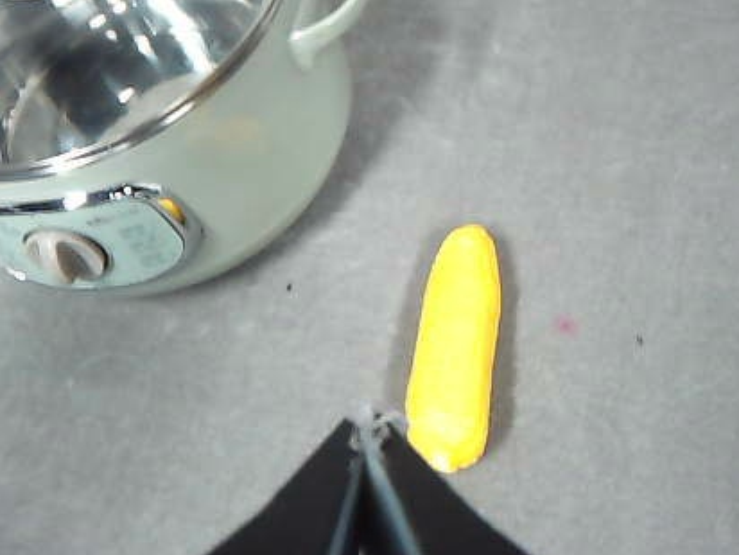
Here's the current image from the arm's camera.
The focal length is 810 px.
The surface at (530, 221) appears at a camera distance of 18 inches.
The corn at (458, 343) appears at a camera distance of 16 inches.
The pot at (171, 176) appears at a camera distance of 15 inches.
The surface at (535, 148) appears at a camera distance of 19 inches.
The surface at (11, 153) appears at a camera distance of 20 inches.
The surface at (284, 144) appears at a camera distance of 17 inches.
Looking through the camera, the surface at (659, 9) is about 20 inches away.
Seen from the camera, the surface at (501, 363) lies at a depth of 17 inches.
